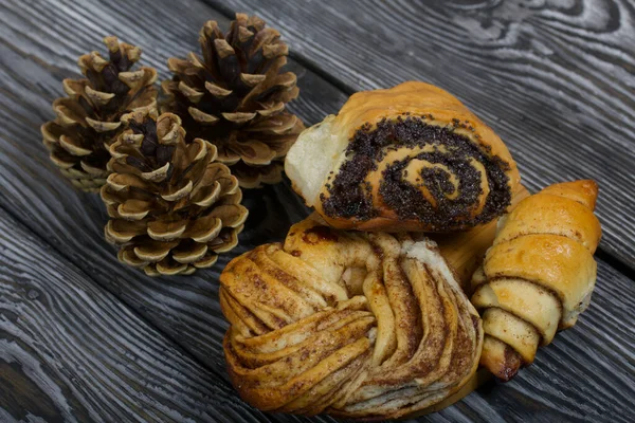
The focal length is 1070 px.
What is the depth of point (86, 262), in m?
0.522
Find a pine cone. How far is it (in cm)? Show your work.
Pixel: (237, 98)
Endpoints: (214, 22), (267, 183)
Apparent size = sqrt((267 - 214)^2 + (183 - 22)^2) = 169 px
True size ≈ 7.8 cm
Depth = focal length * true size / apparent size = 1070 * 7.8 / 169 = 49.4 cm
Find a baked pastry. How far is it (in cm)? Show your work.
Pixel: (347, 325)
Endpoints: (224, 314), (481, 335)
Apparent size = sqrt((481 - 224)^2 + (335 - 314)^2) = 258 px
True size ≈ 10.3 cm
Depth = focal length * true size / apparent size = 1070 * 10.3 / 258 = 42.7 cm
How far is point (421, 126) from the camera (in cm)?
43.0
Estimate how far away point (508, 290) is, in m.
0.429
